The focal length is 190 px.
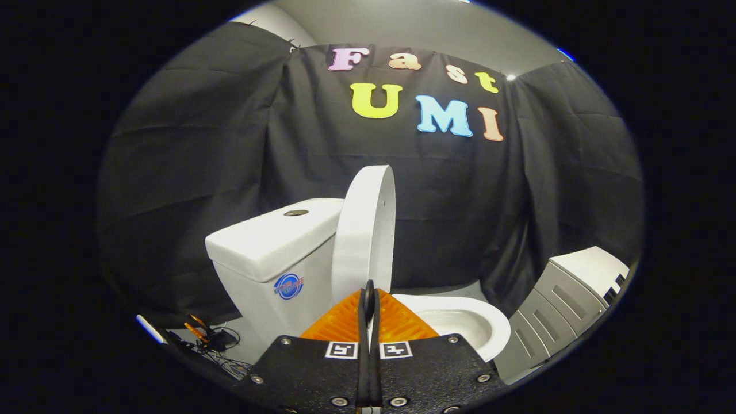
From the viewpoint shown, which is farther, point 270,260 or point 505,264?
point 505,264

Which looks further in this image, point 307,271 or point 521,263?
point 521,263

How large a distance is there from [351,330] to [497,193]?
4.117 ft

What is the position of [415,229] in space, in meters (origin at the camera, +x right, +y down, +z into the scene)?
(0.227, 0.093, 1.041)

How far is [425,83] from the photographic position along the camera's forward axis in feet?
2.854

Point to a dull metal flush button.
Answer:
(296, 213)

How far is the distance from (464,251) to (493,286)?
419 millimetres

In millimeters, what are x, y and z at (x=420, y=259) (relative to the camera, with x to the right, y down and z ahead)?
(278, 314, 1095)

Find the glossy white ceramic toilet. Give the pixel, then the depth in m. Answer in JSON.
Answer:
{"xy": [276, 252], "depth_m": 0.184}

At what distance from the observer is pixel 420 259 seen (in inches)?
43.06

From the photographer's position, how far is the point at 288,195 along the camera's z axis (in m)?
0.920

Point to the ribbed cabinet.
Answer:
(560, 310)

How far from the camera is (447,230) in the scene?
1.055 meters

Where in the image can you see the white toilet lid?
(368, 230)

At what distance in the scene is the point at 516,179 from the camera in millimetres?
973

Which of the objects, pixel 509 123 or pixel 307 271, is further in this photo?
pixel 509 123

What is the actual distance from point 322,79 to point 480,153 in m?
1.100

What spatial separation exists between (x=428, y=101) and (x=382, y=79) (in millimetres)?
319

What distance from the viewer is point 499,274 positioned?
106.4 cm

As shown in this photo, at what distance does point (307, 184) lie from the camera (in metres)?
0.956

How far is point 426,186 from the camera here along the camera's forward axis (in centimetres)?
99.0
